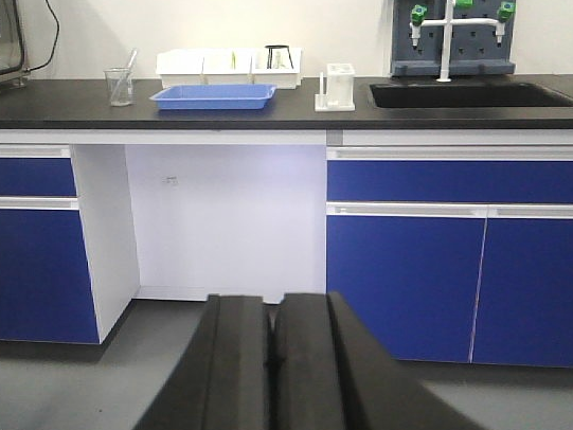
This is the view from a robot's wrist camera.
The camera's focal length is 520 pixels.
**Question:** How far is the spot at [4, 184] located from the spot at [225, 70]? Report lengths in m. Leave out the unit.
**Answer:** 0.77

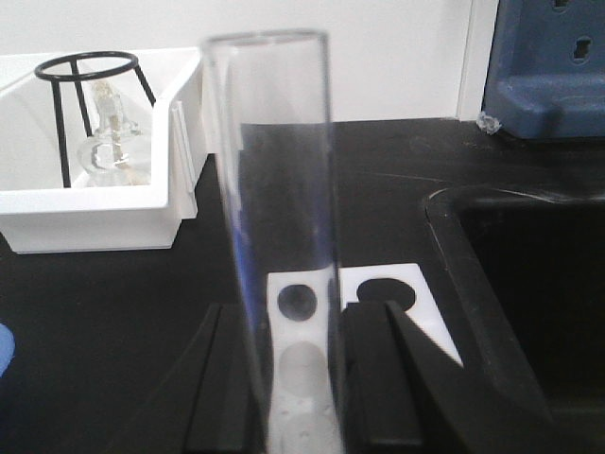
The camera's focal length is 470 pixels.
**Question:** How far is the spot at [360, 142] located from the spot at [202, 364]? Report lengths in m. Leave out the unit.
**Answer:** 0.48

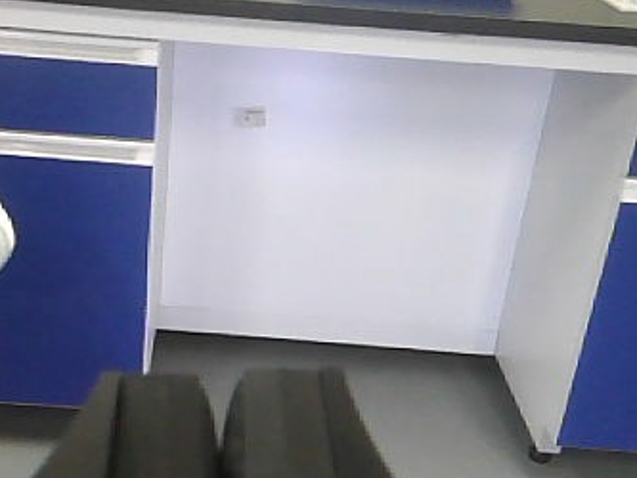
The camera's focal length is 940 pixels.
**Question:** How far is the spot at [197, 111] located from the spot at [62, 138]? Report lengths in m. Leave out the unit.
**Answer:** 0.40

